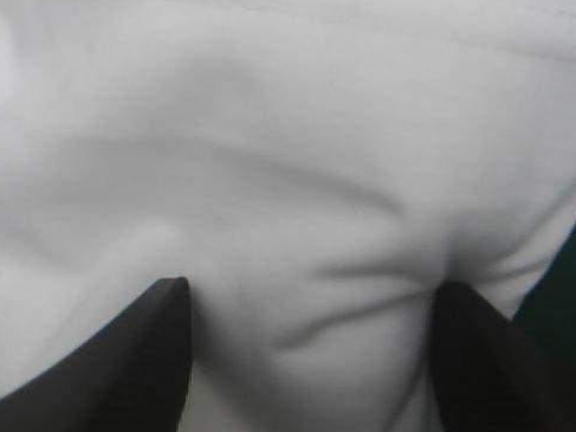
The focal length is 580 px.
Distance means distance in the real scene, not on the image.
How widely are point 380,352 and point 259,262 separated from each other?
0.029m

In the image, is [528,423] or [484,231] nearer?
[528,423]

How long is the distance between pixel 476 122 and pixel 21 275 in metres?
0.106

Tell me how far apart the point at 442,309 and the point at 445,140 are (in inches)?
1.30

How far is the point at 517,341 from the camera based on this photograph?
9.4cm

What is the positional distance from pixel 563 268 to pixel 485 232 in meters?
0.022

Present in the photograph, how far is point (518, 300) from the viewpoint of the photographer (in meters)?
0.120

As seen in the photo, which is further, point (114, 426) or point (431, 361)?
point (431, 361)

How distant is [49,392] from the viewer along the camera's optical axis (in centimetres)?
8.1

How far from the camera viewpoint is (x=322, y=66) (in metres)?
0.104

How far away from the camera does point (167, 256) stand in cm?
12.3

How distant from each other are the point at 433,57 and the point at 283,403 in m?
0.075

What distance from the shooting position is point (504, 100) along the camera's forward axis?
10.1cm

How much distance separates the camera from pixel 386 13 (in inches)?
3.94

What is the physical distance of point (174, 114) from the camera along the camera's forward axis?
0.115 m

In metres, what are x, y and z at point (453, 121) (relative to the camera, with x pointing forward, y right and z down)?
(0.101, 0.029, -0.017)

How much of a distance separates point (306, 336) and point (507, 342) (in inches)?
1.50

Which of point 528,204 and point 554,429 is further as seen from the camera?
point 528,204

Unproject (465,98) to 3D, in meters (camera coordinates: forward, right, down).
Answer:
(0.101, 0.031, -0.021)

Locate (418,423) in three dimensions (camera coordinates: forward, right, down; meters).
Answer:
(0.125, 0.027, 0.043)

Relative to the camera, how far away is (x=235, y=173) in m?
0.115
